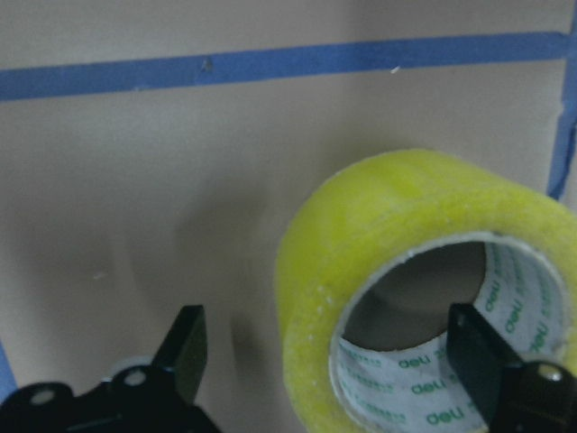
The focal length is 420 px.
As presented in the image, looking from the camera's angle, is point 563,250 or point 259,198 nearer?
point 563,250

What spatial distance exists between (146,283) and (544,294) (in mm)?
146

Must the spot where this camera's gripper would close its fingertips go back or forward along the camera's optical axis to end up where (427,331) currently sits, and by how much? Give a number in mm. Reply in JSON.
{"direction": "forward", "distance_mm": 33}

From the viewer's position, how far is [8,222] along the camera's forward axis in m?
0.15

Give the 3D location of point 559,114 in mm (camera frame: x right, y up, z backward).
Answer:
(102, 39, -163)

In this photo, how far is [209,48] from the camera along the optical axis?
0.463ft

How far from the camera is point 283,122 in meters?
0.15

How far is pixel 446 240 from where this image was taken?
4.65 inches

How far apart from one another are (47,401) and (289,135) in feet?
0.35

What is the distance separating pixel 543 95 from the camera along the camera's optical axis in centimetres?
16.0

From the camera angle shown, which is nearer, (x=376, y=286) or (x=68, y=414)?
(x=68, y=414)

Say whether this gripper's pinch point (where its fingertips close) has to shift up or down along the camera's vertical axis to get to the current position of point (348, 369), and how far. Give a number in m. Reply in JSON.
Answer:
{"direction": "down", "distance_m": 0.022}

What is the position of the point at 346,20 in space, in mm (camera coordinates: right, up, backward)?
(17, 66, -143)

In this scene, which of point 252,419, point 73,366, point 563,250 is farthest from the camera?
point 252,419

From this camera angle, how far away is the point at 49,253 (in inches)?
6.28

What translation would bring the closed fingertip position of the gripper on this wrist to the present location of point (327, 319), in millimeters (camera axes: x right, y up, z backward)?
(-2, 8, 37)

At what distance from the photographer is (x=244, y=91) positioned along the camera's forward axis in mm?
147

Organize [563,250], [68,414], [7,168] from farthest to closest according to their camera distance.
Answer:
[7,168]
[563,250]
[68,414]

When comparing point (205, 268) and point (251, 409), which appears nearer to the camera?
point (205, 268)

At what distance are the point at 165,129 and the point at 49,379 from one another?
0.12m

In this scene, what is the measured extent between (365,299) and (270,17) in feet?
0.38

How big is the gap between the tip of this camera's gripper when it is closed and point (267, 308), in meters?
0.03

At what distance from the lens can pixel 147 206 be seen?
0.16 metres

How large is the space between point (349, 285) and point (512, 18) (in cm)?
11.3

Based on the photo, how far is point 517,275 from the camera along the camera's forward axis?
0.518 feet

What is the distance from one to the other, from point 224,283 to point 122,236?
0.144ft

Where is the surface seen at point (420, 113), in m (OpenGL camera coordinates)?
(0.046, 0.038, -0.157)
